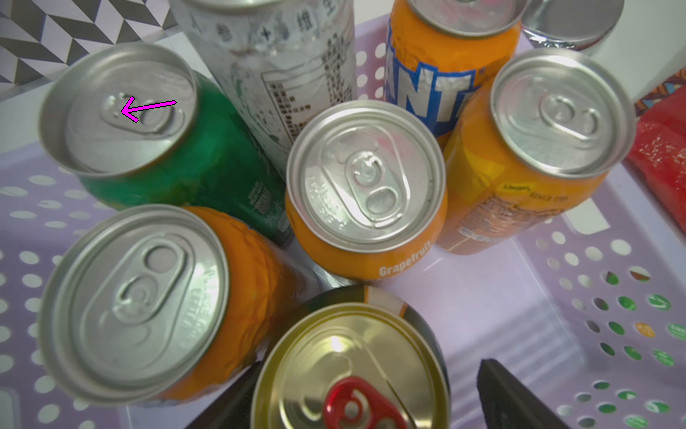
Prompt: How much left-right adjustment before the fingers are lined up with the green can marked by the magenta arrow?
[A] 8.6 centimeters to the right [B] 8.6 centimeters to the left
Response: [B]

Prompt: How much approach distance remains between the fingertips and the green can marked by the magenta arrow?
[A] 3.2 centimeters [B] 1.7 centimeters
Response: [A]

